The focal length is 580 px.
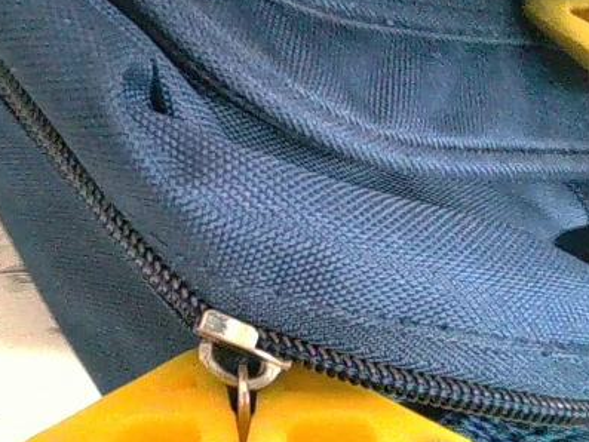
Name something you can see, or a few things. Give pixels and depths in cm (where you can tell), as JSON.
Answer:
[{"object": "silver zipper slider", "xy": [238, 338], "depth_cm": 7.2}, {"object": "zipper track", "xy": [71, 180]}]

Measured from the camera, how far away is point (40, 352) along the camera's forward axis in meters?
0.164

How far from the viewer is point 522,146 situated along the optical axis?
11.6 cm

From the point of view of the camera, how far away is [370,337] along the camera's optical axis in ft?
0.243

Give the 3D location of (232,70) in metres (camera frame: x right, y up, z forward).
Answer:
(-0.009, 0.022, 0.082)

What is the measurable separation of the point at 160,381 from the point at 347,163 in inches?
1.75

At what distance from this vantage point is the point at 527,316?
3.33 inches

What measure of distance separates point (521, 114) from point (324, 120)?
1.90 inches

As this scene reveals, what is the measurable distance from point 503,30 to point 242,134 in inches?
2.60

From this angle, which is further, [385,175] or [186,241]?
[385,175]

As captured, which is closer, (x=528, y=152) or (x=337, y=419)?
(x=337, y=419)

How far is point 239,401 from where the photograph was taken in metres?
0.077

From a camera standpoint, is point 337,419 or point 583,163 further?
point 583,163

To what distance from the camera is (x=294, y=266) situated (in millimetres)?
71

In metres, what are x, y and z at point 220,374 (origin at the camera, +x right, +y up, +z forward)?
(-0.010, -0.021, 0.080)

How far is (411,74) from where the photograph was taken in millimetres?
106

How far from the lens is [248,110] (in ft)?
0.281

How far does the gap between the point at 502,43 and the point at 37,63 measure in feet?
0.301
